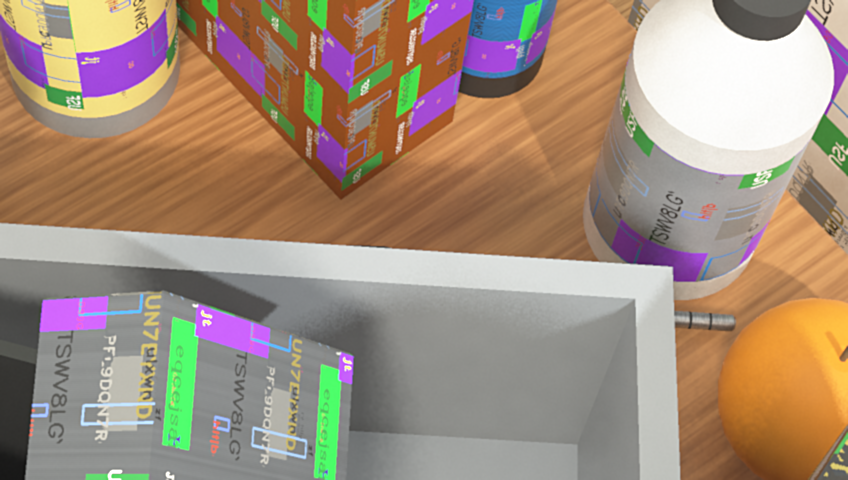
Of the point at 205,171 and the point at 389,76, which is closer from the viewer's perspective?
the point at 389,76

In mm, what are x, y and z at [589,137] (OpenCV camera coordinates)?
(65, -40, 722)

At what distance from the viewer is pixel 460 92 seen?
0.73 meters

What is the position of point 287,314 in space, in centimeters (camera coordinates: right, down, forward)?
(-4.3, 2.3, 57.1)

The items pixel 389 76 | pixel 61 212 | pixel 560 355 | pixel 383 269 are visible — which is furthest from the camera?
pixel 61 212

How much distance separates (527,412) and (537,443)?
0.03 m

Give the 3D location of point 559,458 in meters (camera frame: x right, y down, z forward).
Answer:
(0.048, 0.078, 0.653)

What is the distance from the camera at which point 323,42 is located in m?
0.62

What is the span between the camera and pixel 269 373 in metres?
0.47

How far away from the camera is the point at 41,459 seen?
0.44 metres

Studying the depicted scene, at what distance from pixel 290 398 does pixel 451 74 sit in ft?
0.76

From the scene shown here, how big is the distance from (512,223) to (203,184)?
0.12 metres

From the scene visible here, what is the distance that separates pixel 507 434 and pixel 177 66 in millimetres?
196

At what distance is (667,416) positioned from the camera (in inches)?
21.10

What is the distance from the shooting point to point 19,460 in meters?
0.56

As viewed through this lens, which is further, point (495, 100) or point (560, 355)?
point (495, 100)

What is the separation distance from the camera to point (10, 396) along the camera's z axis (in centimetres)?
53.0

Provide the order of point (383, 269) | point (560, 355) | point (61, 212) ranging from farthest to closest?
point (61, 212) → point (560, 355) → point (383, 269)

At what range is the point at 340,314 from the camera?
57.0 cm

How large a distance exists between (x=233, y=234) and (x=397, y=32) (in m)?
0.11

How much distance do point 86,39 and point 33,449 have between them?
0.24 meters

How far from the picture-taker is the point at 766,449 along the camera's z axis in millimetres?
619
